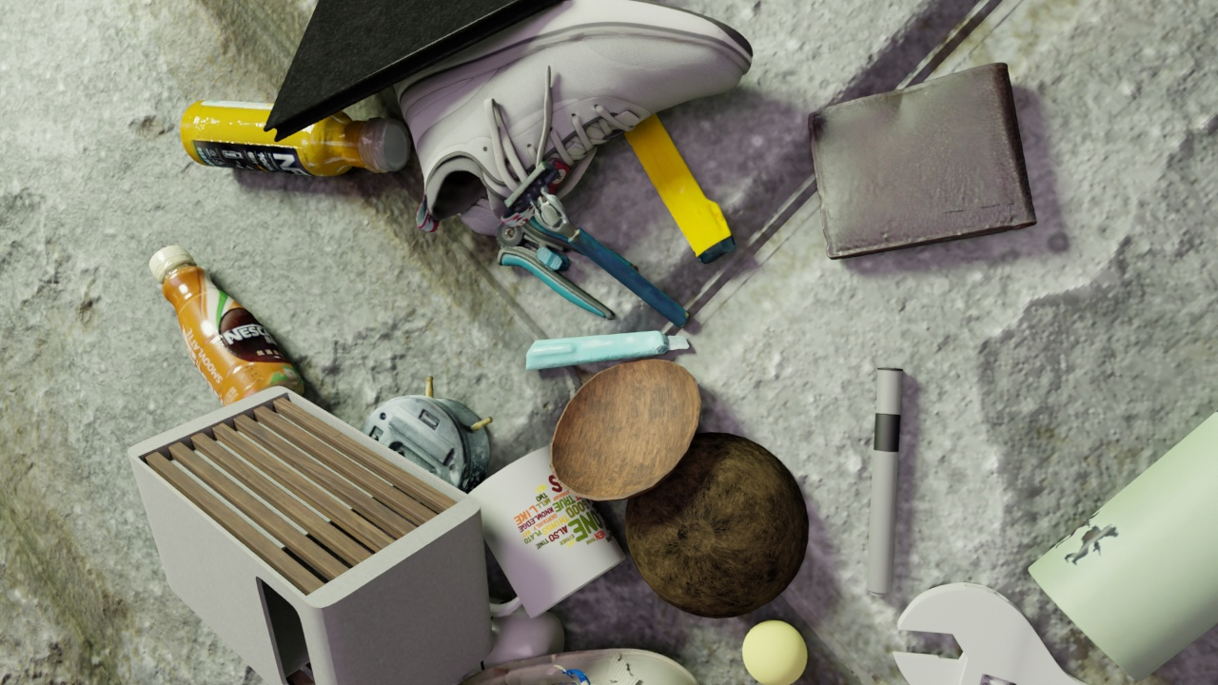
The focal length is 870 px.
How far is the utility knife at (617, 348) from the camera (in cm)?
60.8
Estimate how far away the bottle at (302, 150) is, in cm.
68.0
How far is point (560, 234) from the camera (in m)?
0.557
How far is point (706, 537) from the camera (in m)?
0.530
